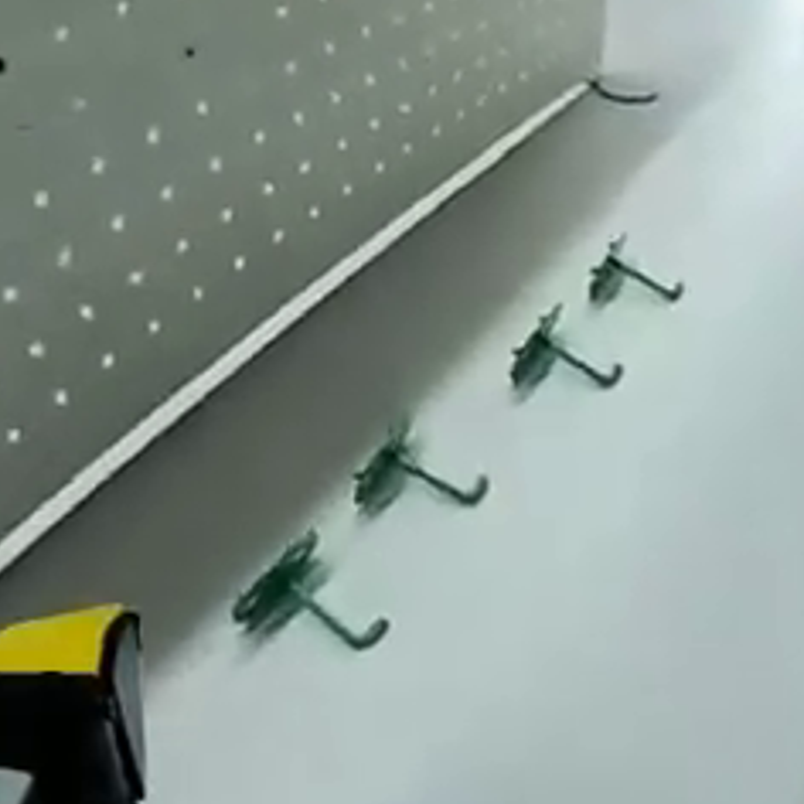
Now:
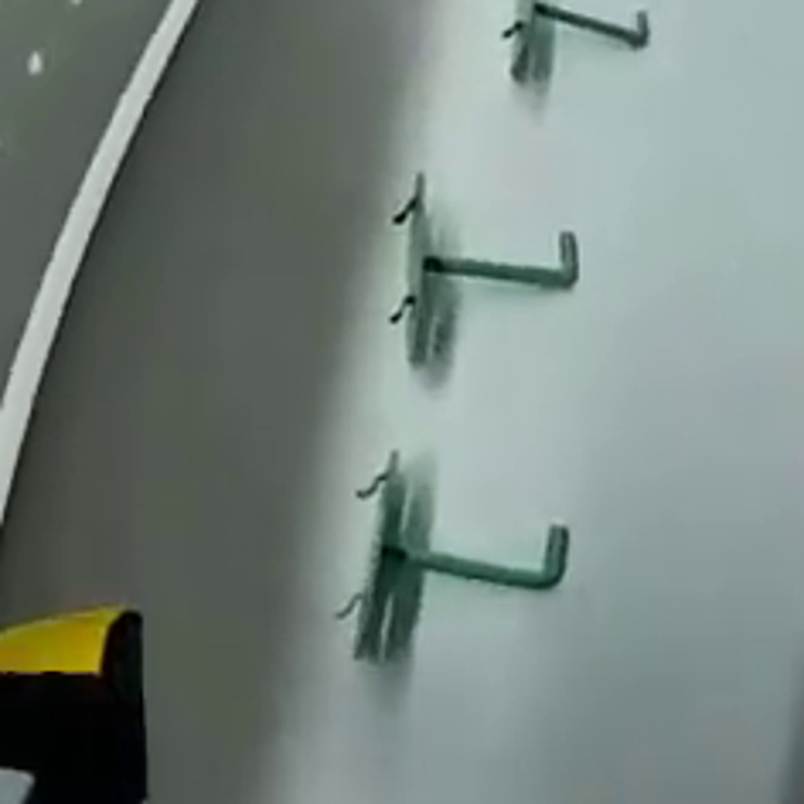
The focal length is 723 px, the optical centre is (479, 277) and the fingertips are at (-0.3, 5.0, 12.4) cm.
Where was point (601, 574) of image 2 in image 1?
[399, 658]
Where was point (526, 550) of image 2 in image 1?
[359, 622]
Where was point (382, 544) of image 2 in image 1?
[286, 574]
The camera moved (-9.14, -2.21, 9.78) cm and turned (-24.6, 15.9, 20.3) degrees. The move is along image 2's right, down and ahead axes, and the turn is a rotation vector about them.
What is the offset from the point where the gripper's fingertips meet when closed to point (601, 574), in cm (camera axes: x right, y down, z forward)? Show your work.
In image 1: (399, 658)
Lens distortion: large, but it has little effect on this depth
Corrected for the turn = (399, 658) rotated by (24.6, -15.9, -20.3) degrees = (287, 368)
Disparity in x = 287 − 601 = -314 px
Pixels from centre = 287 − 479 = -192 px
Depth = (focal length × move right − pixels from centre × move ahead) / disparity = (723 × (-9.14) − (-192) × 9.78) / (-314) = (-6608.22 − (-1877.76)) / (-314) = -4730.46 / (-314) = 15.1 cm
Right of the camera ≈ 2.7 cm
Down from the camera ≈ 6.7 cm
From the fingertips = (right, down, depth) − fingertips = (2.7, 6.7, 15.1) − (-0.3, 5.0, 12.4) = (3.0, 1.7, 2.7) cm
Between the fingers? no
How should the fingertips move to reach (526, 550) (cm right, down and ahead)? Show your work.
In image 1: (359, 622)
Lens distortion: large, but it has little effect on this depth
Corrected for the turn = (359, 622) rotated by (24.6, -15.9, -20.3) degrees = (238, 356)
Disparity in x = 238 − 526 = -288 px
Pixels from centre = 238 − 479 = -241 px
Depth = (focal length × move right − pixels from centre × move ahead) / disparity = (723 × (-9.14) − (-241) × 9.78) / (-288) = (-6608.22 − (-2356.98)) / (-288) = -4251.24 / (-288) = 14.8 cm
Right of the camera ≈ 1.0 cm
Down from the camera ≈ 5.9 cm
From the fingertips = (right, down, depth) − fingertips = (1.0, 5.9, 14.8) − (-0.3, 5.0, 12.4) = (1.3, 0.9, 2.4) cm
Between the fingers? no
